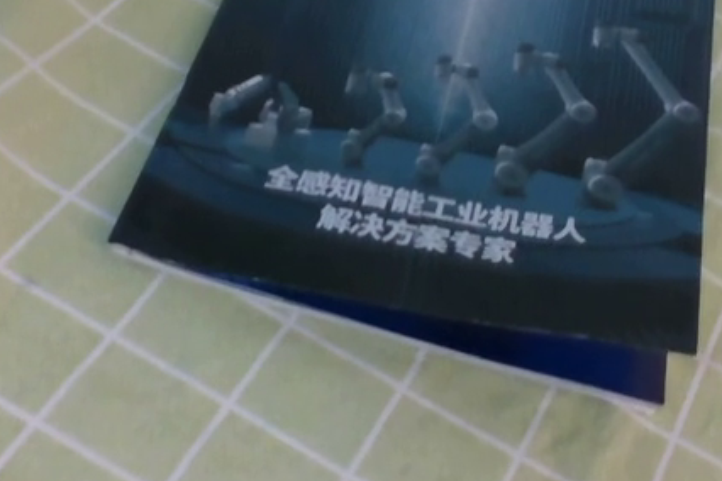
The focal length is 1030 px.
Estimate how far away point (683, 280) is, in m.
0.411
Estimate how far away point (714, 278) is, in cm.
43.8
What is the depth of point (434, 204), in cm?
41.0
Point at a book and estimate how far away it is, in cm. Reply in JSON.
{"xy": [433, 132], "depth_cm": 43.0}
